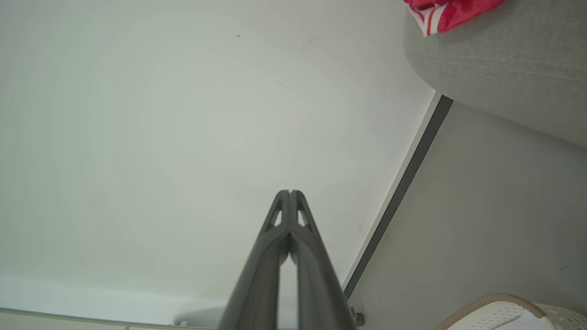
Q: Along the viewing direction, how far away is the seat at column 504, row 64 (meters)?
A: 0.180 m
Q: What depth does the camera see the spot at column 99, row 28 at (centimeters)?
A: 46.4 cm
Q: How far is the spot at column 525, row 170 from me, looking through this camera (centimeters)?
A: 41.5 cm
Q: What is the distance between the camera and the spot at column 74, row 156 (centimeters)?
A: 60.0 cm
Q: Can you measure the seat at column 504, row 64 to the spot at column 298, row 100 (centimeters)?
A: 44.7 cm
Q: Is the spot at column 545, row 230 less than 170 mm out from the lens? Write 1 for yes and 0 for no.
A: 0
